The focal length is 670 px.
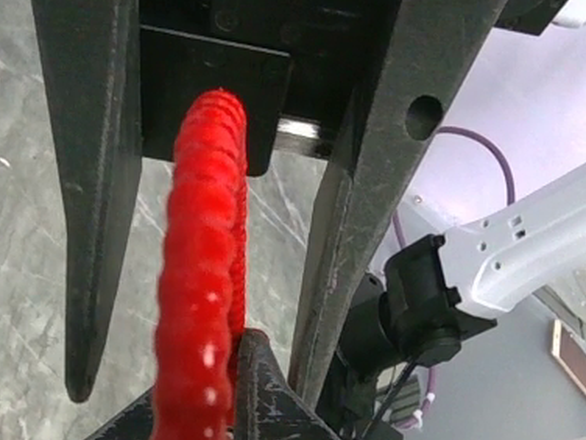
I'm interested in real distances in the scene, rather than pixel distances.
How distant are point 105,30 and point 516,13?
0.162 meters

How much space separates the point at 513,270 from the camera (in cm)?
48.1

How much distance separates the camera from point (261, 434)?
0.085 m

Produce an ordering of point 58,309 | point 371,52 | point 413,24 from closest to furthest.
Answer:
point 413,24, point 371,52, point 58,309

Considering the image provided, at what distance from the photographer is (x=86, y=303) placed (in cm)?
14.7

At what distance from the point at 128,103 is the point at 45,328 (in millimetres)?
321

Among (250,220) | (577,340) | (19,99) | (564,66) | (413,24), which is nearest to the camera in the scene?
(413,24)

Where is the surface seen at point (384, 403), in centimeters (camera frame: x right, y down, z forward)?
(7.9, 15.9, 58.0)

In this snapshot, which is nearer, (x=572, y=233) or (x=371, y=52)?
(x=371, y=52)

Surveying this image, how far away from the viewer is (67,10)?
0.131m

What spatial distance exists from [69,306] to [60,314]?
31.1 cm

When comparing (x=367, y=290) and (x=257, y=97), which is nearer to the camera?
(x=257, y=97)

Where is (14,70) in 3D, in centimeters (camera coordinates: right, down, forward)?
(-21.3, -11.3, 51.1)

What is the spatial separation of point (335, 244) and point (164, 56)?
0.198ft

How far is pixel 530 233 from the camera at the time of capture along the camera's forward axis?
0.470m

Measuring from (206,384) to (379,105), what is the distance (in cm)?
8.5

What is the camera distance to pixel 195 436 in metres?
0.069

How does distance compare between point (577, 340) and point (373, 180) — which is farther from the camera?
point (577, 340)

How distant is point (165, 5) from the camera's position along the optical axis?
15.7cm

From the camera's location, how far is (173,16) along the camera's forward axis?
0.519ft

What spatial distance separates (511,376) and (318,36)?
29.12 inches

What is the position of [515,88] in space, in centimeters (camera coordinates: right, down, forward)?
(23.9, -14.1, 74.7)

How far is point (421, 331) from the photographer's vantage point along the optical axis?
20.58 inches
